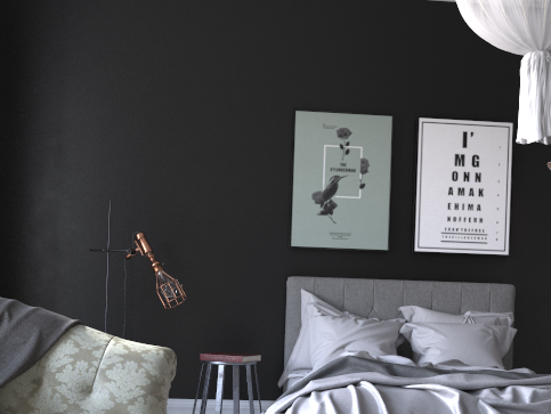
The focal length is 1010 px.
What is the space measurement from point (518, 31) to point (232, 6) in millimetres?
4131

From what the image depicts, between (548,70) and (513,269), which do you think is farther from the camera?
(513,269)

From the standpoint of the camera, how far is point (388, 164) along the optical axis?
7928 millimetres

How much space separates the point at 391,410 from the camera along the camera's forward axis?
5.17 m

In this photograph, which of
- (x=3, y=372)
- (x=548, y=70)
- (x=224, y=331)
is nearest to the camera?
(x=3, y=372)

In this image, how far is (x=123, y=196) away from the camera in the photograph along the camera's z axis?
7881 millimetres

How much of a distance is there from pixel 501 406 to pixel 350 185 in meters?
3.03

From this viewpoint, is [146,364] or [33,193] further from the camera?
[33,193]

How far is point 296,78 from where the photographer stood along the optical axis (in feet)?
26.3

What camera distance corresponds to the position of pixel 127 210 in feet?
25.8

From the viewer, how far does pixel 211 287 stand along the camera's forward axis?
785 cm

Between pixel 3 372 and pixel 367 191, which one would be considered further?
pixel 367 191

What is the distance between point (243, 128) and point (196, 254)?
1.04 metres

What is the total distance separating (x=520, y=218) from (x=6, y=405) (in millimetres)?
5244

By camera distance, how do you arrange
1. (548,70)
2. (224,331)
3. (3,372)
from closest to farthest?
(3,372)
(548,70)
(224,331)

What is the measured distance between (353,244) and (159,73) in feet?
6.49

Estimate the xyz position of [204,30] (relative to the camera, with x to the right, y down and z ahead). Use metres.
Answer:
(-0.53, -1.35, 8.01)

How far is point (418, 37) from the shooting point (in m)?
8.07

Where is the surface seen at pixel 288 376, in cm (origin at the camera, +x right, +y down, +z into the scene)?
(9, 120, 712)

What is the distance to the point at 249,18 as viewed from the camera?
803 cm

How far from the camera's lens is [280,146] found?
7959 mm

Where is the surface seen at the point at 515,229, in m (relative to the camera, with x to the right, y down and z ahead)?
(1.91, 0.18, 7.97)

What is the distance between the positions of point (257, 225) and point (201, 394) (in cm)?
137
